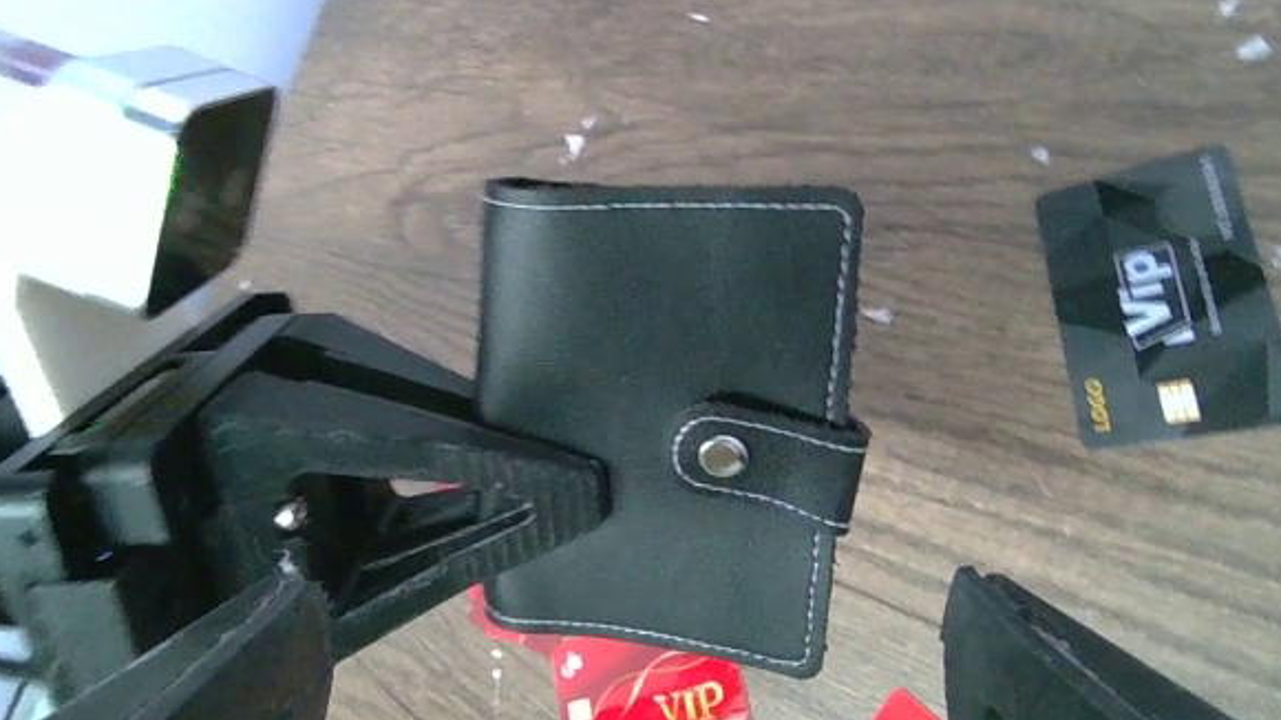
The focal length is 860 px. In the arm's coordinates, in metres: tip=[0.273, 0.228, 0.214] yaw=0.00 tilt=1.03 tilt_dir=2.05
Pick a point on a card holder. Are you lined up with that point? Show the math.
Card holder: at (659, 407)
Where the gripper would land if lowered straight down: (1075, 674)
Offset right in the picture ≈ -0.038 m
Offset up in the picture ≈ 0.049 m
Picture right, in the arm's axes = (cos(yaw), sin(yaw)) = (cos(0.00), sin(0.00)) = (1.000, 0.000)
Picture up, in the arm's axes = (-sin(yaw), cos(yaw)) = (0.000, 1.000)
Move = offset right · picture right + offset up · picture up = -0.038 · (1.000, 0.000) + 0.049 · (0.000, 1.000) = (-0.038, 0.049) m
Target = tip + move = (0.273, 0.228) + (-0.038, 0.049) = (0.235, 0.277) m
Distance to move = √((-0.038)² + 0.049²) = 0.062 m
Lined up (within 0.02 m)? 0.062 ≥ 0.02, so no
